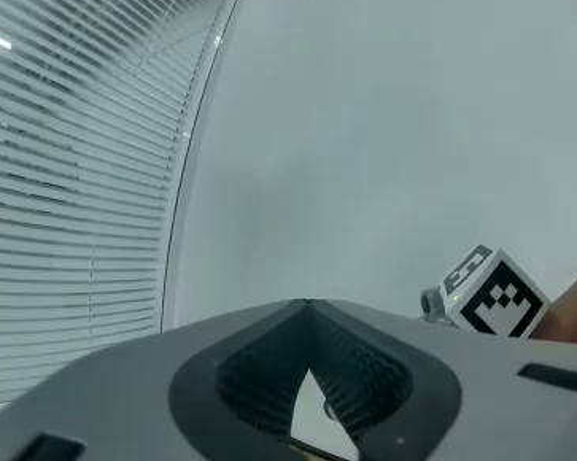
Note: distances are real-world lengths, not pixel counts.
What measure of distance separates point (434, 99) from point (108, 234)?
744mm

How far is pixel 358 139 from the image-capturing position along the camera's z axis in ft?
1.66

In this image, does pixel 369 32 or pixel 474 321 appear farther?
pixel 369 32

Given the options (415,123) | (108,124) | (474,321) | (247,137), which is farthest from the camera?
(247,137)

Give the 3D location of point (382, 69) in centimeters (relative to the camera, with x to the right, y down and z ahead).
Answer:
(23.0, -39.6, 47.7)

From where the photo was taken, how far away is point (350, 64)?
51.1 cm

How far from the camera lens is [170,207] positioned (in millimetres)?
528

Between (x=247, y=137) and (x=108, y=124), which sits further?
(x=247, y=137)

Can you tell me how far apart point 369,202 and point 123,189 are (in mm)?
507

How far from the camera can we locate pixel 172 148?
505 millimetres

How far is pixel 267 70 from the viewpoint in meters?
0.60

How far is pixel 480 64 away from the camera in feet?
1.23

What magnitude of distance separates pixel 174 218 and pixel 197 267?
147 mm

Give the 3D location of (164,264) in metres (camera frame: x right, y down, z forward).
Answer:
(-0.282, 0.084, 0.533)

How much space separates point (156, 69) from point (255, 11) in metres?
0.44

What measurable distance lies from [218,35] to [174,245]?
1.846 feet

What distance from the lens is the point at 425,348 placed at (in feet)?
0.21

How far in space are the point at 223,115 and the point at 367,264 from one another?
53.0 centimetres

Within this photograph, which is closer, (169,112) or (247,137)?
(169,112)

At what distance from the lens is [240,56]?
59.7 cm

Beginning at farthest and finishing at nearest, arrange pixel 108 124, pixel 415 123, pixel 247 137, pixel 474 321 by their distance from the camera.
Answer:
pixel 247 137
pixel 415 123
pixel 108 124
pixel 474 321

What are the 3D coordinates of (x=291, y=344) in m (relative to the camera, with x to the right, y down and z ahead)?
(0.001, 0.050, 0.104)

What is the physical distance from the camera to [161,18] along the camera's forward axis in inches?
15.05
